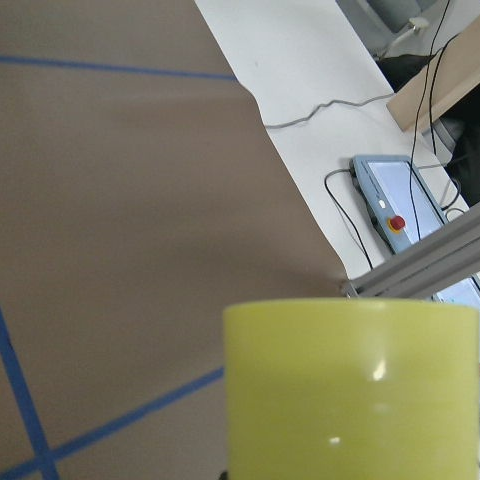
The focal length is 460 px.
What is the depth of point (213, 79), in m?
0.677
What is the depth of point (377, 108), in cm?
118.6
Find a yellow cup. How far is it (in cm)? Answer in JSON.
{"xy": [348, 389], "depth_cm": 10.1}
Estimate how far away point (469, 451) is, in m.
0.112
